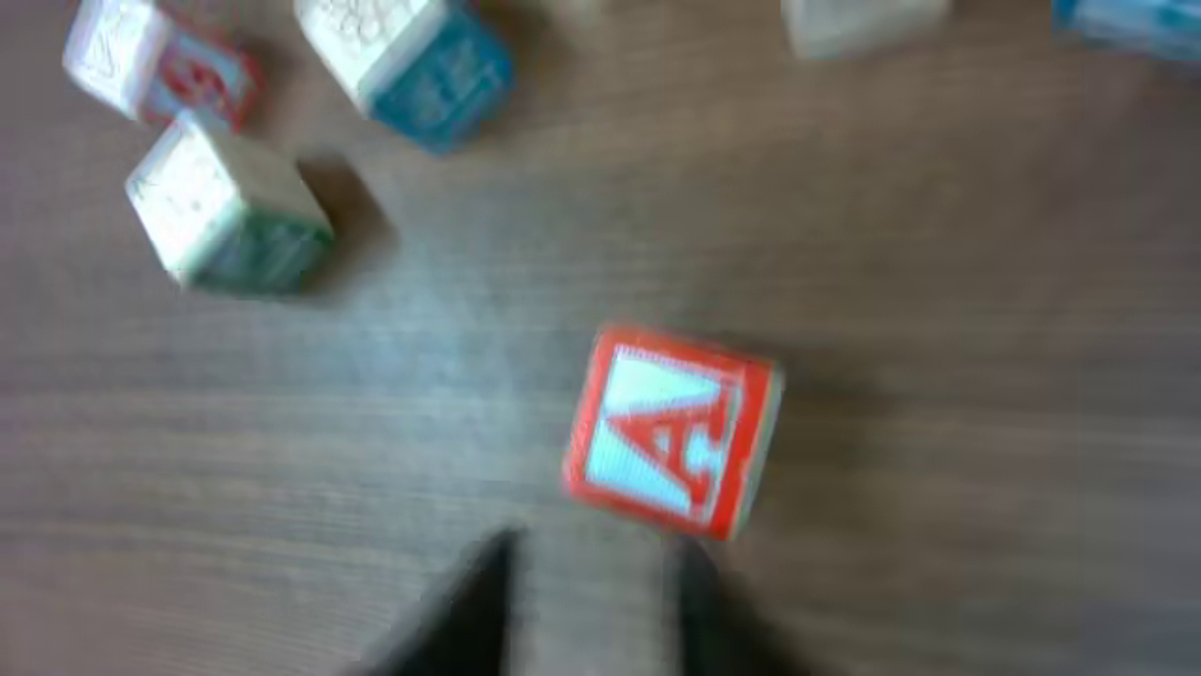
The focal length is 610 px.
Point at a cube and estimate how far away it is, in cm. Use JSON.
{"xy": [682, 397], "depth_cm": 10.0}
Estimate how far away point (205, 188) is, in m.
0.145
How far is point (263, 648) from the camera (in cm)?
16.5
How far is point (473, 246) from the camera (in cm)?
15.2
